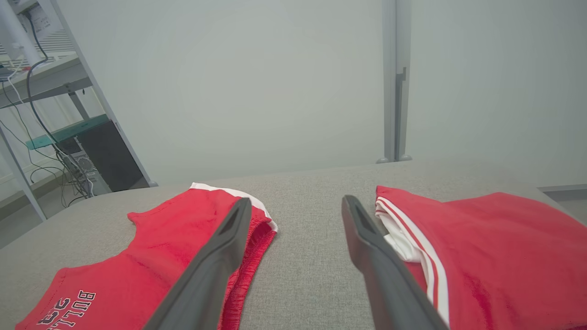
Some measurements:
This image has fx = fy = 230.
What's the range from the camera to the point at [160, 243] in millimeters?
331
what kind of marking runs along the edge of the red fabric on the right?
it has white stripes running along its edge.
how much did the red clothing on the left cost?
i can't tell what it cost from a photo.
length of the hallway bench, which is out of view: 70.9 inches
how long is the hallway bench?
70.9 inches
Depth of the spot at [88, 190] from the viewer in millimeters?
1144
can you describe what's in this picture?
two dark gripper fingers reach over a grey speckled surface with red and white fabric items on either side, with pale panels behind and some equipment and cables at the left.
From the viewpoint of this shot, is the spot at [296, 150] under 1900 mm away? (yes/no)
Yes
